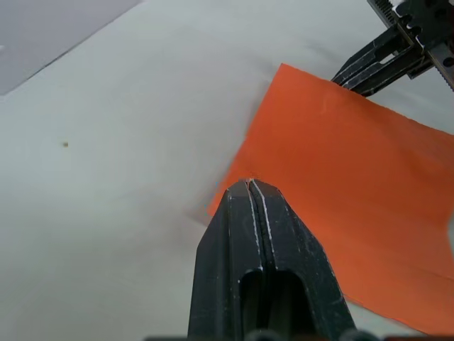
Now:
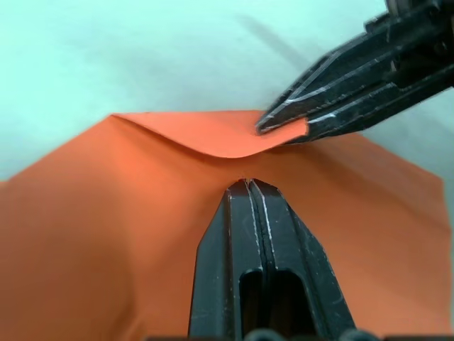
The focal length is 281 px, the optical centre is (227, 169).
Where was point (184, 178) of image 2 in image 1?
hidden
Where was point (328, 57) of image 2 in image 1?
moved
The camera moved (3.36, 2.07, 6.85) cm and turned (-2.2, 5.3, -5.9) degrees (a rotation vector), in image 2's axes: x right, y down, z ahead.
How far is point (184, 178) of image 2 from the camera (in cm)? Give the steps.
In image 1: hidden, so can't triangulate
Depth ≈ 10.1 cm
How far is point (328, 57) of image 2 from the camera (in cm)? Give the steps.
In image 1: it moved, so can't triangulate
Depth ≈ 9.9 cm
